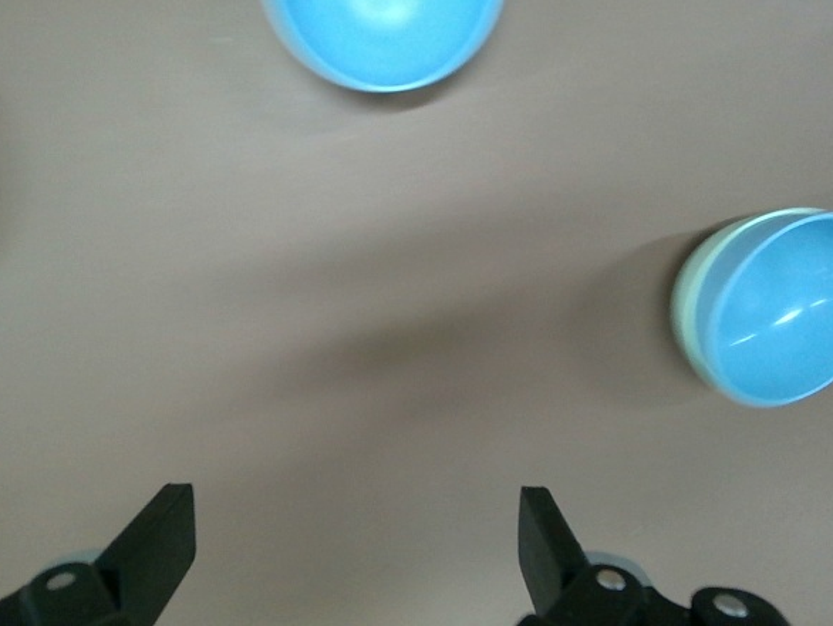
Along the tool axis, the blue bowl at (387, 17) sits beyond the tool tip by 21.3 centimetres.
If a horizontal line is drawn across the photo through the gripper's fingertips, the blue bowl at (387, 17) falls above it.
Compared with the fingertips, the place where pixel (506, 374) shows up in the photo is higher.
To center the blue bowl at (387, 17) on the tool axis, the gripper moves 0.6 centimetres right and 22.2 centimetres up.
